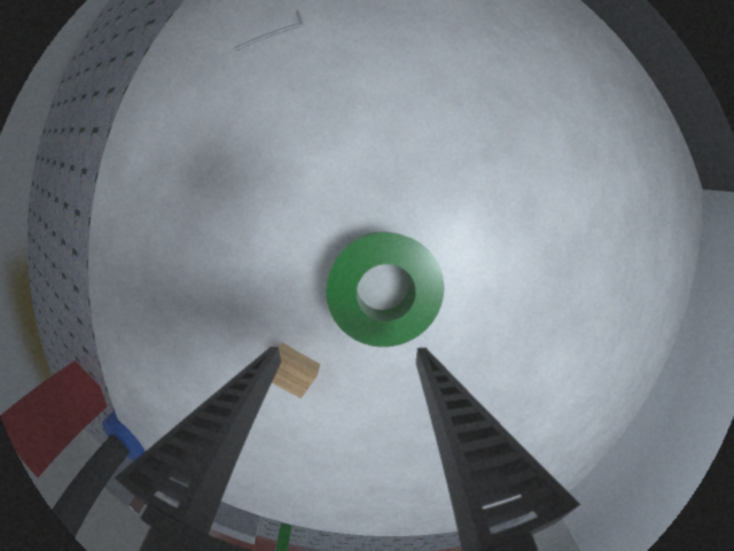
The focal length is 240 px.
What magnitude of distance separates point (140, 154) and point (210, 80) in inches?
3.22

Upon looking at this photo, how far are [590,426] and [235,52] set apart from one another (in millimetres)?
601

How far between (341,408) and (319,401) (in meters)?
0.018

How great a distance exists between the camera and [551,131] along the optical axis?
0.417 ft

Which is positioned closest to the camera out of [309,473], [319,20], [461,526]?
[461,526]

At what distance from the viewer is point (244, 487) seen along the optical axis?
0.657 feet

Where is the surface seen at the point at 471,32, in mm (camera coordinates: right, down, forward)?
(81, -187, 108)

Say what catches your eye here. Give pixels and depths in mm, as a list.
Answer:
- block [295,371]: 144 mm
- hex key [273,32]: 103 mm

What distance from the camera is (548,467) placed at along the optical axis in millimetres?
224

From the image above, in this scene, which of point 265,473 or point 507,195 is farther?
point 265,473

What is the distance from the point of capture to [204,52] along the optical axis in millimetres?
103

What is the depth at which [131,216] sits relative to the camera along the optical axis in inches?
5.07

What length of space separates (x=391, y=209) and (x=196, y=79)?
0.182m

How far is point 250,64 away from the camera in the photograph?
11.1cm

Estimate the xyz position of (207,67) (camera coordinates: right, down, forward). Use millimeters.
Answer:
(-121, -157, 107)

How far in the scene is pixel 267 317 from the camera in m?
0.150

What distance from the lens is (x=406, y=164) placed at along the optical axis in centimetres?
13.3

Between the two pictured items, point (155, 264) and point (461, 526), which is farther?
point (155, 264)
